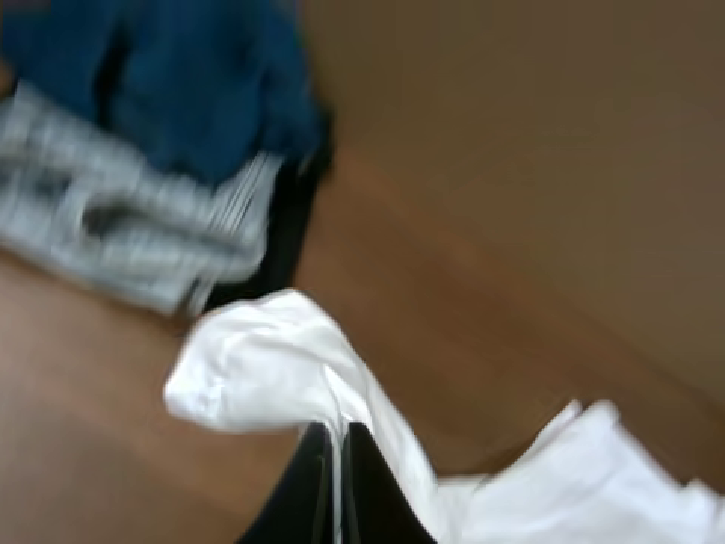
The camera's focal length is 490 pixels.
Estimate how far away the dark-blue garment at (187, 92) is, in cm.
36.1
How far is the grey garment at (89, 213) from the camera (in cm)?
35.8
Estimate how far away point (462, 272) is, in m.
0.55
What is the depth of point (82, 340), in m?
0.35
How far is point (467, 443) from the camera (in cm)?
45.0
